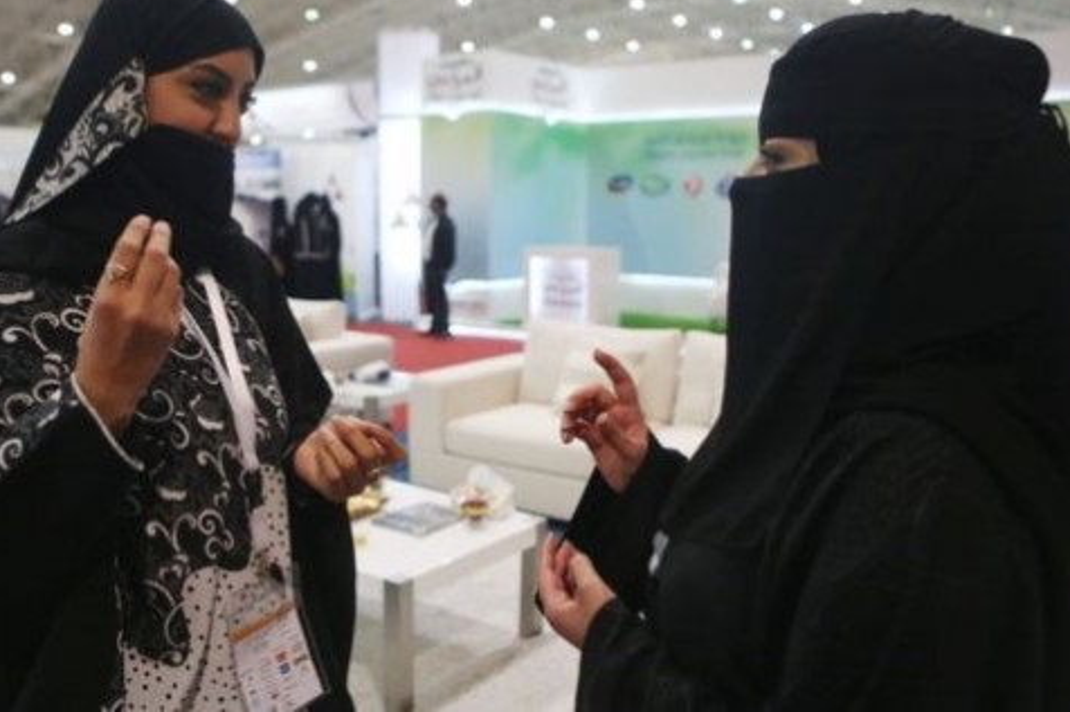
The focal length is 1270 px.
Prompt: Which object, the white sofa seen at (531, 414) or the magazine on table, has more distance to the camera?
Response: the white sofa

